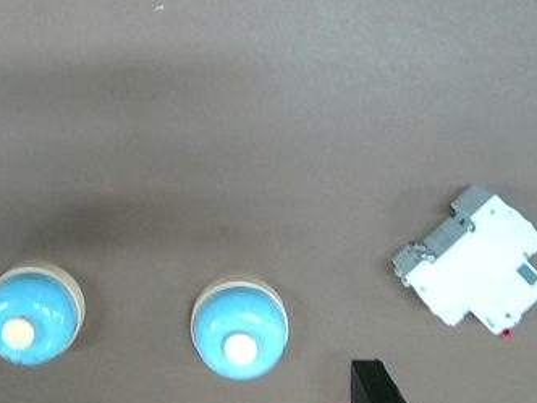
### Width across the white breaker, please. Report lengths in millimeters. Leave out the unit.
79

